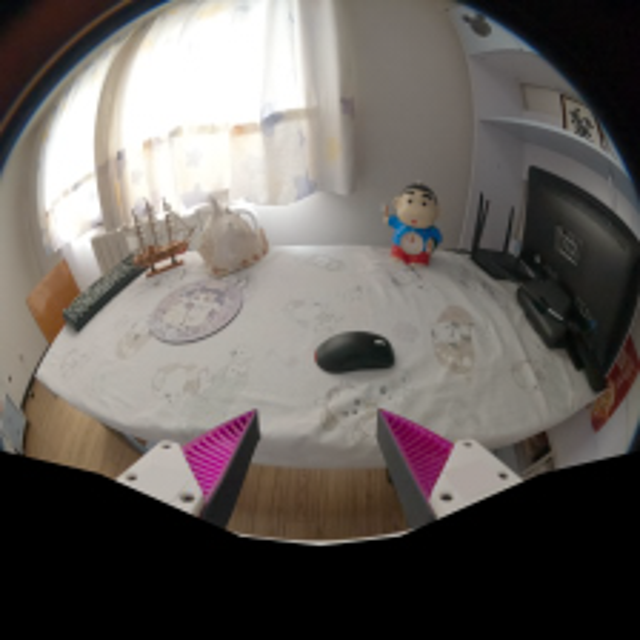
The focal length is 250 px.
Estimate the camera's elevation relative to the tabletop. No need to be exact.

31 centimeters

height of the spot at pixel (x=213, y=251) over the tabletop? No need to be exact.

6 centimeters

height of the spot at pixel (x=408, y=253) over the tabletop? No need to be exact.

3 centimeters

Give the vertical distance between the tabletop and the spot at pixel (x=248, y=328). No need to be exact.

0 centimeters

